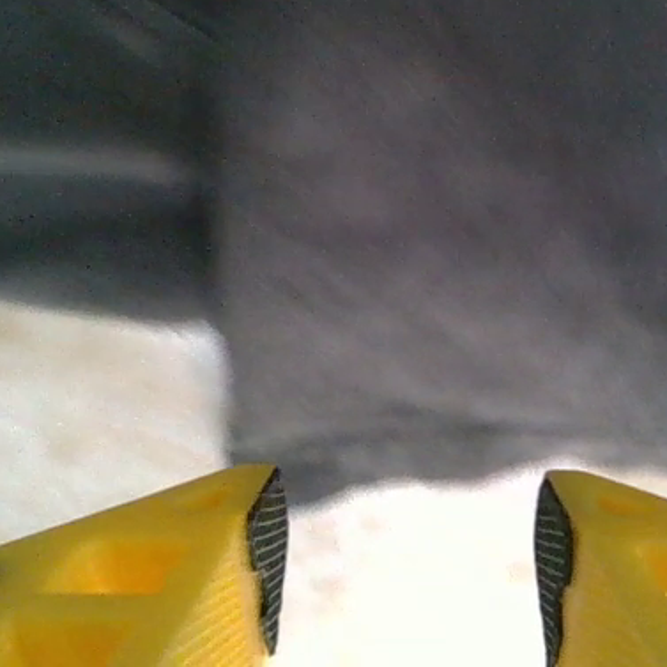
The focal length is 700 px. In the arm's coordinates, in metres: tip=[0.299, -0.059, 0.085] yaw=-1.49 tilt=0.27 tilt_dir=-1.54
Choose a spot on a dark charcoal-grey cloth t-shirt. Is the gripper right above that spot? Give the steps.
Dark charcoal-grey cloth t-shirt: at (559, 137)
Going straight down, the gripper lands at: (324, 254)
Offset right in the image ≈ 0.055 m
Offset up in the image ≈ 0.024 m
Image right, in the arm's axes = (cos(yaw), sin(yaw)) = (cos(-1.49), sin(-1.49)) = (0.081, -0.997)
Image up, in the arm's axes = (-sin(yaw), cos(yaw)) = (0.997, 0.081)
Move = offset right × image right + offset up × image up = 0.055 × (0.081, -0.997) + 0.024 × (0.997, 0.081) = (0.028, -0.053) m
New position = tip + move = (0.299, -0.059) + (0.028, -0.053) = (0.327, -0.112) m
Length of the move = √(0.028² + (-0.053)²) = 0.060 m
Lined up (within 0.02 m)? 0.060 ≥ 0.02, so no
